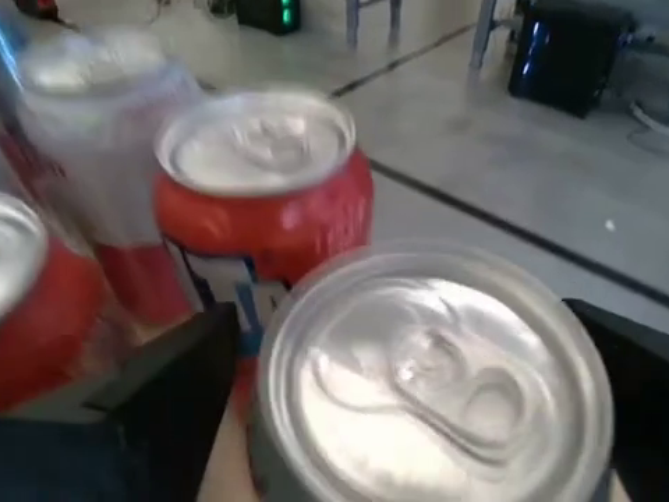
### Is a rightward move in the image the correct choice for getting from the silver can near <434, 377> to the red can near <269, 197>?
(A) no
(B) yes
(A) no

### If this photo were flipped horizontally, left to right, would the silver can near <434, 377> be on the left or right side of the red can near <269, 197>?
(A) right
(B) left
(B) left

